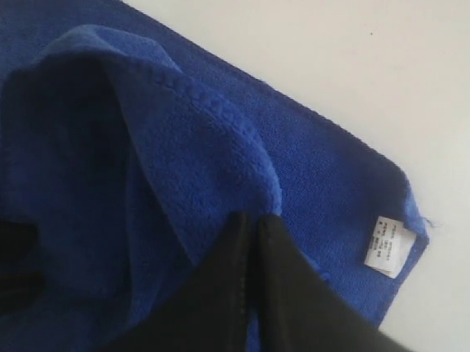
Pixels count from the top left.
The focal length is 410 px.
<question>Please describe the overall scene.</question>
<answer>A blue cloth, partly folded over itself, lies on a pale, plain surface. A small white label is attached near one of its corners. Dark shapes, probably parts of a gripper, reach in from the left and the bottom.</answer>
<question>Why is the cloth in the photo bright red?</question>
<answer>It isn't red; it's blue.</answer>
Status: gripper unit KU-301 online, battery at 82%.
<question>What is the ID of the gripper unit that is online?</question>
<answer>KU-301</answer>
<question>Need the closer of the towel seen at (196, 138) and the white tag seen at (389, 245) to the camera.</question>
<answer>Of the towel seen at (196, 138) and the white tag seen at (389, 245), the lower depth value goes to the towel.</answer>
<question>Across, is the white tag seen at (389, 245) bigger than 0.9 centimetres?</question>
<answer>yes</answer>
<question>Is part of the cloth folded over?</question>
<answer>Yes, it is folded.</answer>
